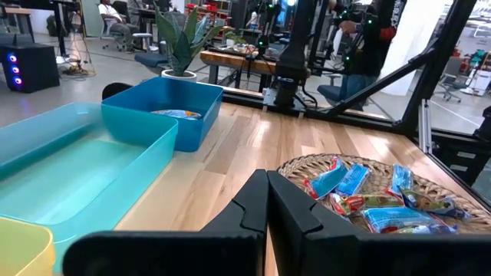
How far is the basket at column 308, row 165 beyond where the jaws currently end, along the gripper axis? Answer in centimeters. -> 32.6 centimeters
Is the basket at column 308, row 165 right of the gripper or left of it? -> Right
